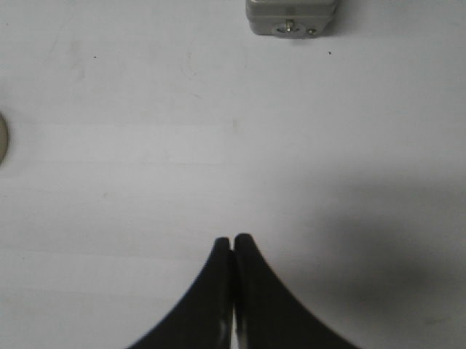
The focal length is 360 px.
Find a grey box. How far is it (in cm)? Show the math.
Pixel: (284, 18)
Edge pixels: (248, 19), (331, 19)
Span in the image = 331 - 248 = 83 px
Actual span ≈ 5.8 cm
Distance = focal length * actual span / span in the image = 360 * 5.8 / 83 = 25.2 cm
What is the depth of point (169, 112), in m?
0.288
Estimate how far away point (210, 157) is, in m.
0.285
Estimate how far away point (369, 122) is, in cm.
27.6
